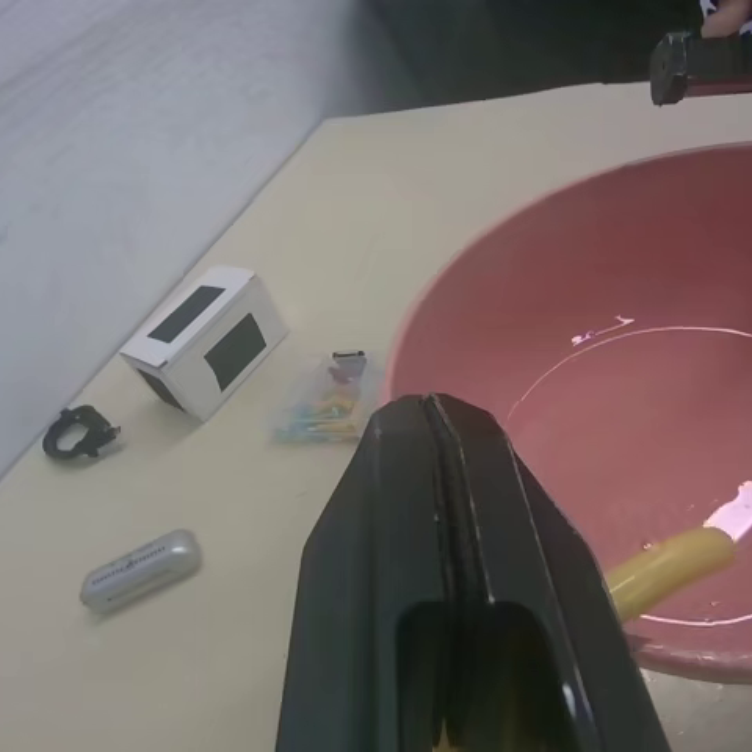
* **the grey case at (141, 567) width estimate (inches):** 1
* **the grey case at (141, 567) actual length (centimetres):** 8
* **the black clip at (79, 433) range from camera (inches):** 21
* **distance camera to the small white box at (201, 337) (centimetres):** 47
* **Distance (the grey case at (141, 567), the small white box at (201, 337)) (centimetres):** 17
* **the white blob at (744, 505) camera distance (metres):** 0.16
